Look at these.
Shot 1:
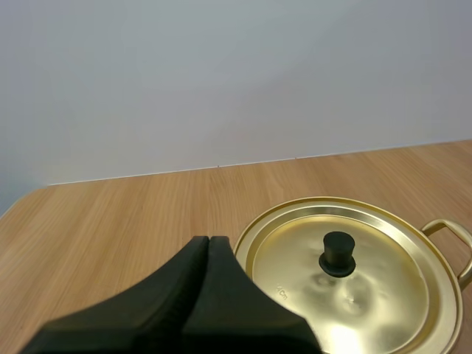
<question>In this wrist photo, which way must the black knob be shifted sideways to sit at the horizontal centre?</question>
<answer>left</answer>
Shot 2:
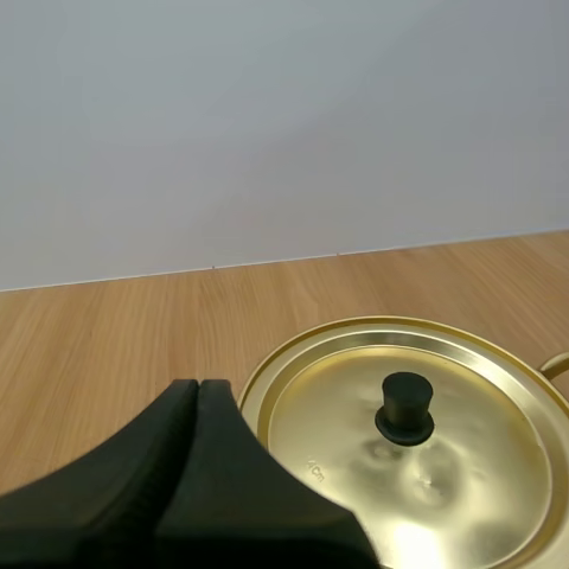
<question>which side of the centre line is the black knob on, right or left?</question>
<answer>right</answer>
